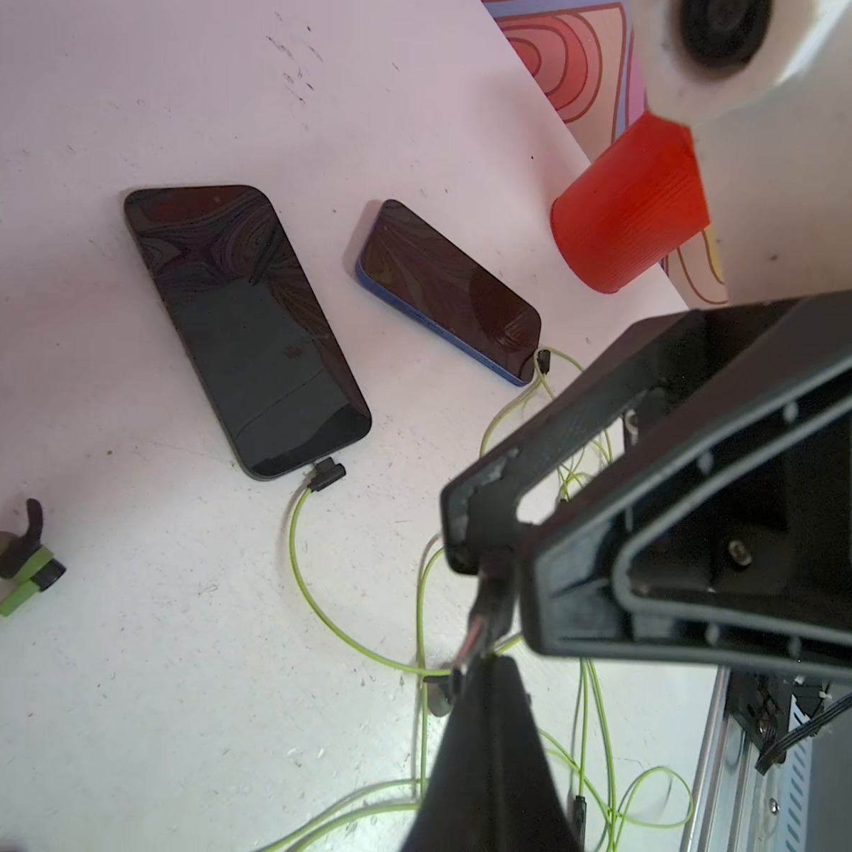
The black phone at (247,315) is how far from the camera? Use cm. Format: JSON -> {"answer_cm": 25}
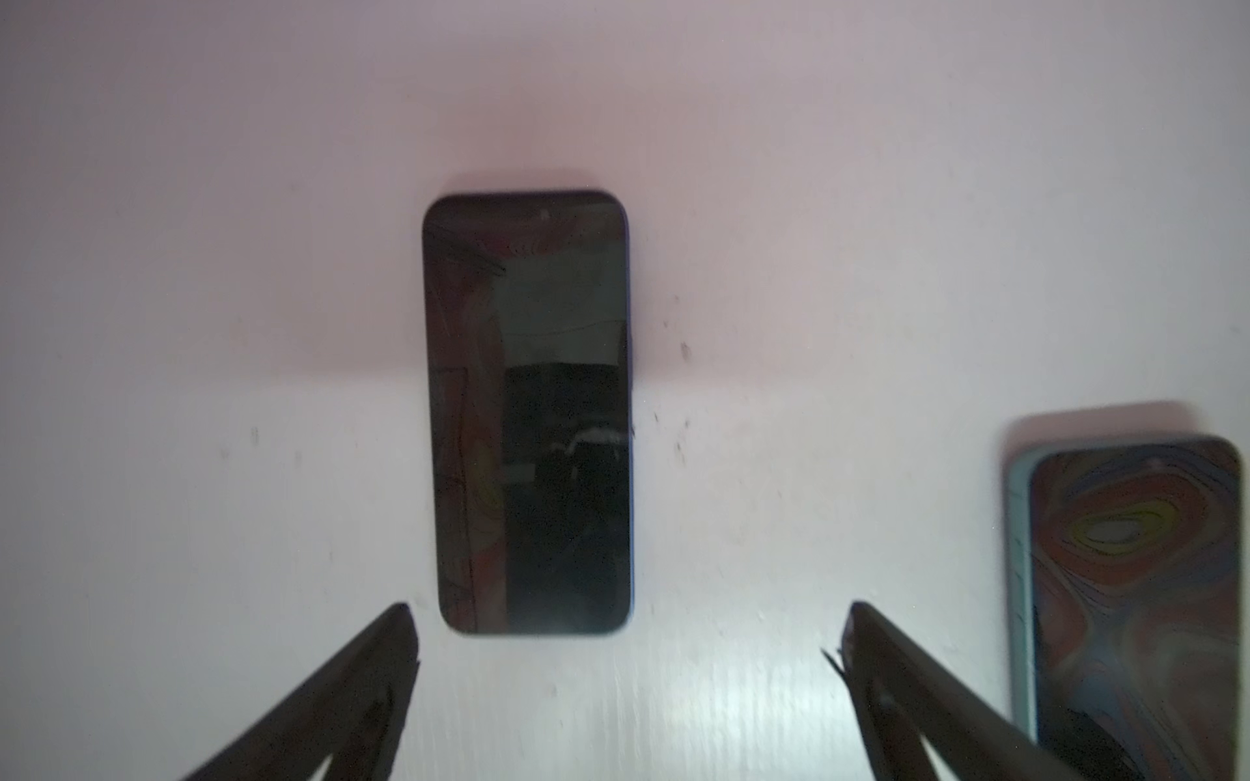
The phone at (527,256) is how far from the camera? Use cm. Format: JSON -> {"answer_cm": 15}
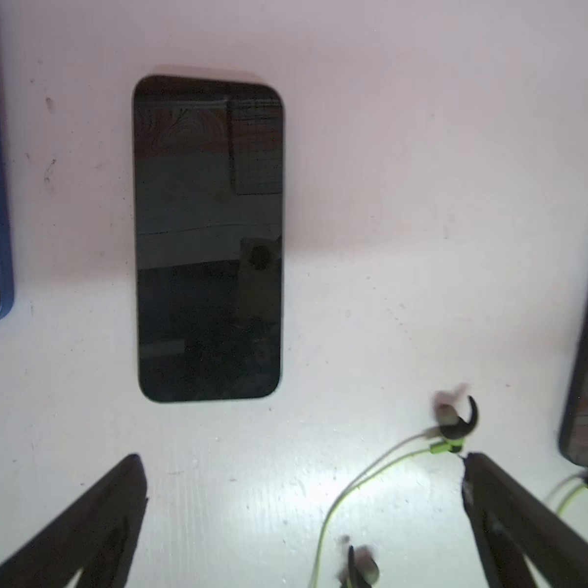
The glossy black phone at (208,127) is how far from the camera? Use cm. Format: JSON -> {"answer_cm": 16}
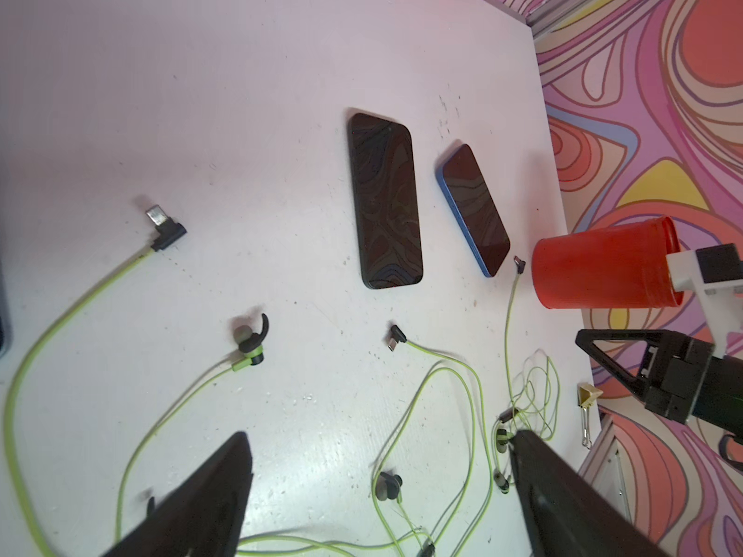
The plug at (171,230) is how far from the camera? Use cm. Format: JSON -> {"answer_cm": 18}
